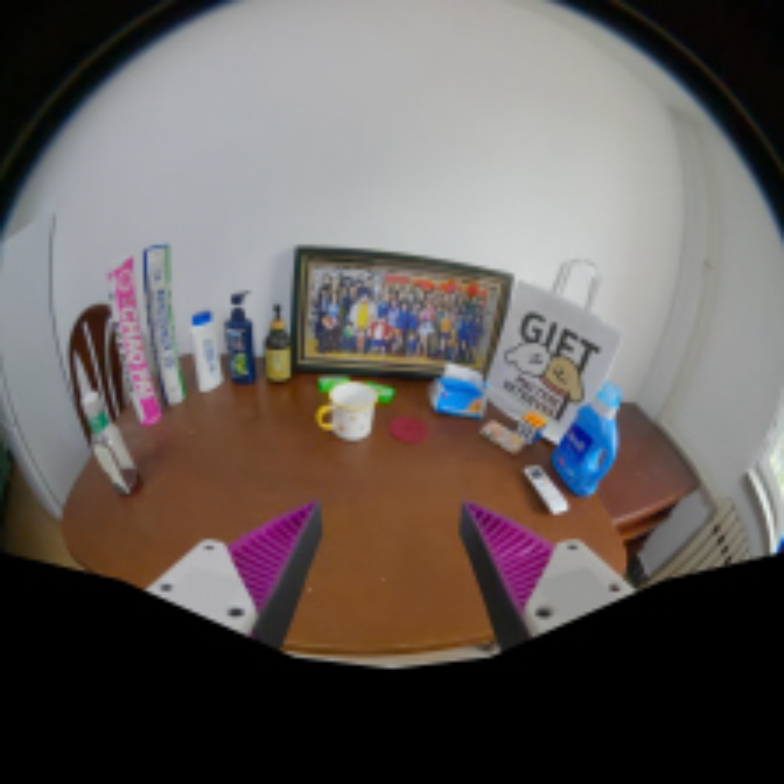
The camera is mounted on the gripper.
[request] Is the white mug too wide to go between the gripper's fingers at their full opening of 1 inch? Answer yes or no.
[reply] Yes.
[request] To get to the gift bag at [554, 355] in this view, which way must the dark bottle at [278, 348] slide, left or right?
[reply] Right.
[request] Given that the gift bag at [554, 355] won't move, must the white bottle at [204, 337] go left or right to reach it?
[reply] Right.
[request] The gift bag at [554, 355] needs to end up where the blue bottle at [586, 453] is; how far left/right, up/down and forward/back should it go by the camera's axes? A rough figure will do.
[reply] 1 inch to the right, 8 inches down and 5 inches back.
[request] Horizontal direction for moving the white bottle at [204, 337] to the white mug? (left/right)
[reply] Right.
